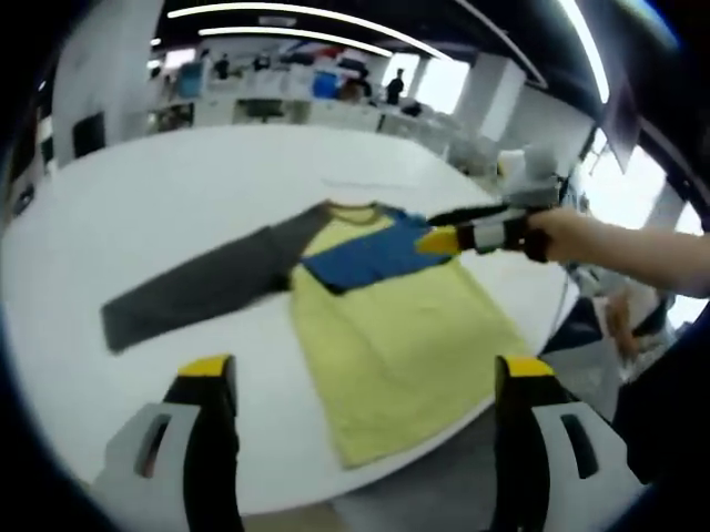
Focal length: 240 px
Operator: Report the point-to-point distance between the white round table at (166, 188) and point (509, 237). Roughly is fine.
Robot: ~66 cm
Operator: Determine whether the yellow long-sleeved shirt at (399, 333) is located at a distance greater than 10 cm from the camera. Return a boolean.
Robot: True
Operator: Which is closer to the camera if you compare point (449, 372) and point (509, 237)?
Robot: Point (509, 237)
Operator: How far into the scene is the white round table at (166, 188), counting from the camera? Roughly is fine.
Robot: ~39 cm
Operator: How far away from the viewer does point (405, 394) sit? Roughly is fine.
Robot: ~25 cm
